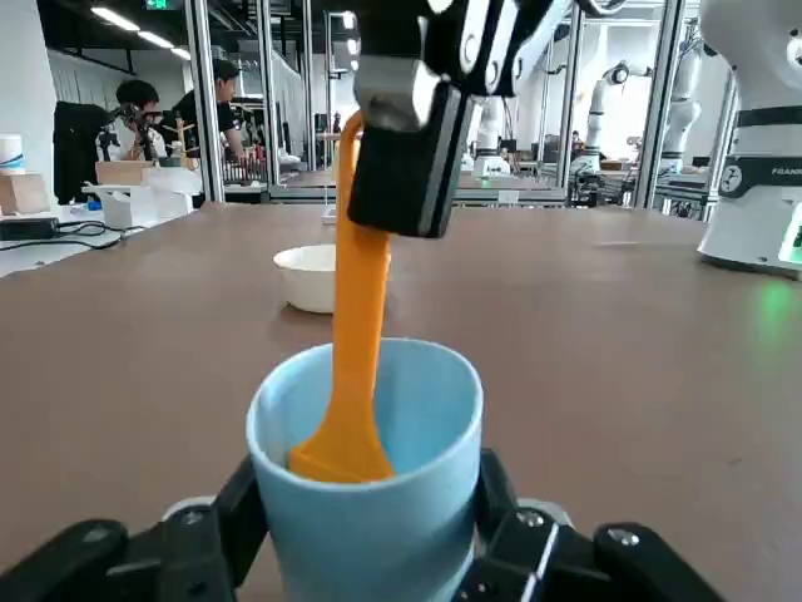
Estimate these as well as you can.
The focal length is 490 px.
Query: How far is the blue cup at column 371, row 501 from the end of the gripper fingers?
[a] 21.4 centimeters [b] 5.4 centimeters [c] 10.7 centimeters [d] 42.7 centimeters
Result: b
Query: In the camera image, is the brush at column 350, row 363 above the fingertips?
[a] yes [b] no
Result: a
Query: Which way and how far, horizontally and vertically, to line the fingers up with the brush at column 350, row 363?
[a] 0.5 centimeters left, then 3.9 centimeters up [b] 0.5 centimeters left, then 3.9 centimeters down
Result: a
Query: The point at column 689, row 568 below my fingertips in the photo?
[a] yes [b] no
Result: a
